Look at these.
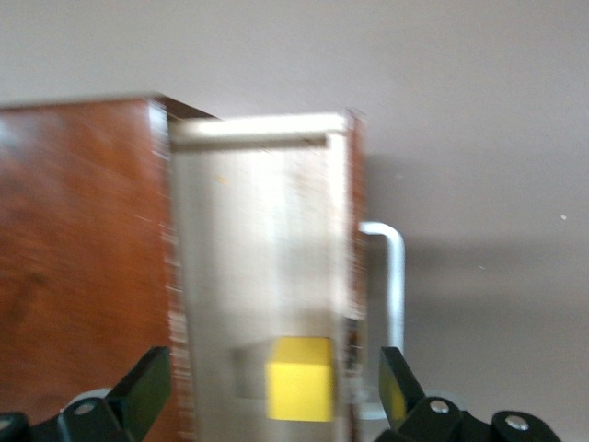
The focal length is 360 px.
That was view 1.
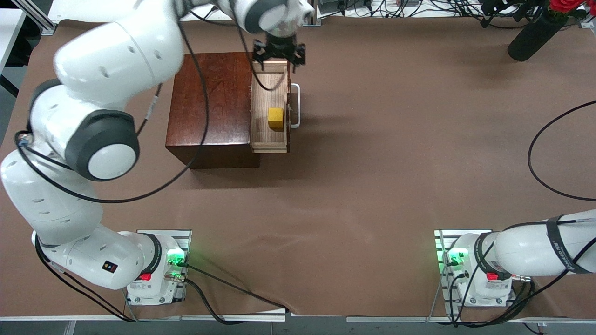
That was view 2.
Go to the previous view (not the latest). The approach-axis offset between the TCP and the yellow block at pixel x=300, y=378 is 10 cm.
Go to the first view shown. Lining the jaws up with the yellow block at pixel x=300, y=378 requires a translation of 1 cm right and 6 cm down.
